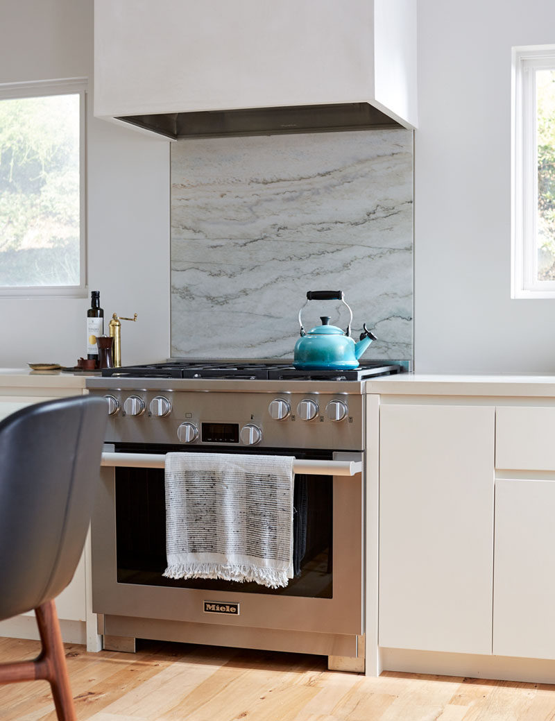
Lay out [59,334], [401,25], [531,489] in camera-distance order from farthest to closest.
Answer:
[59,334]
[401,25]
[531,489]

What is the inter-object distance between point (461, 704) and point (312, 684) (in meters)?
0.42

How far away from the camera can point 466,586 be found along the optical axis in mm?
2555

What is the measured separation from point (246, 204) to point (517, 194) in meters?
0.97

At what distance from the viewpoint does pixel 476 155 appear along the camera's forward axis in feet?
10.3

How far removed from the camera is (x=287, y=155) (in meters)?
3.29

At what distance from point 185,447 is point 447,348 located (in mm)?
1019

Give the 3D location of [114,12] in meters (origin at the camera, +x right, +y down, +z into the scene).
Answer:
(-0.52, -1.10, 2.88)

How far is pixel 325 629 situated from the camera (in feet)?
8.59

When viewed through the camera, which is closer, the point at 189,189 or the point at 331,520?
the point at 331,520

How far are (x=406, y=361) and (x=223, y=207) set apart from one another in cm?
89

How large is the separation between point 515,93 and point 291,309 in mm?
1089

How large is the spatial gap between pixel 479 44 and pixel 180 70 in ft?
3.48

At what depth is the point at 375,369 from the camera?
9.18 ft

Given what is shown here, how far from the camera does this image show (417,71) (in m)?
3.18

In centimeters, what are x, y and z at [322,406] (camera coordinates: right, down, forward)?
(13, 13, 259)

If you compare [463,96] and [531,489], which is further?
[463,96]

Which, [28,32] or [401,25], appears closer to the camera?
[401,25]

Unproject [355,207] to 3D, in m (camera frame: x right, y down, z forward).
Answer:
(0.28, -0.54, 3.22)

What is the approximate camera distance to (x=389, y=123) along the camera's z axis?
316 centimetres

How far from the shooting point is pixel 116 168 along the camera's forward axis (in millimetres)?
3488

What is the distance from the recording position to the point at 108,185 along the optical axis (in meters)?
3.50

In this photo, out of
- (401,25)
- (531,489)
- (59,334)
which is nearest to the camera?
(531,489)
